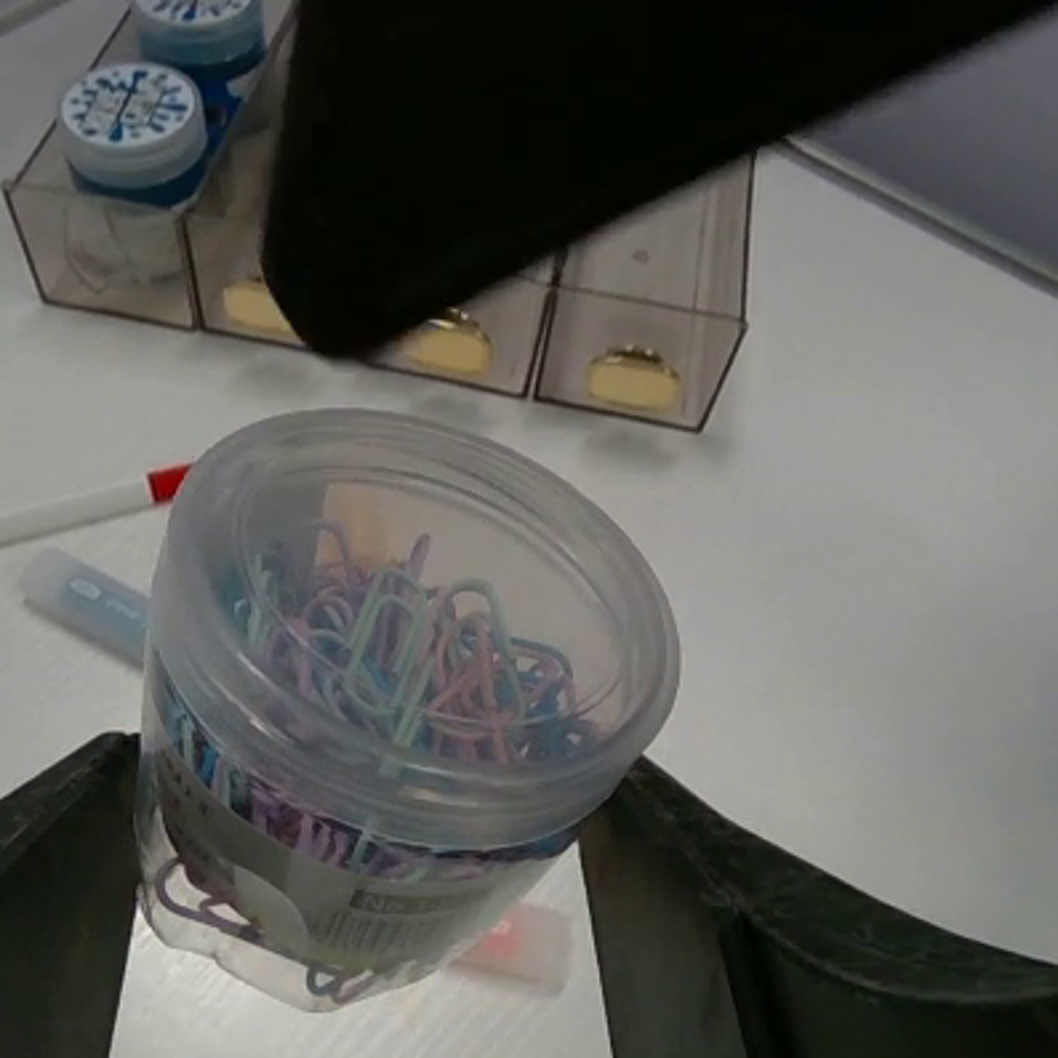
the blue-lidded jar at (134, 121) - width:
6 centimeters
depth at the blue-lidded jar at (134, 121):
45 centimeters
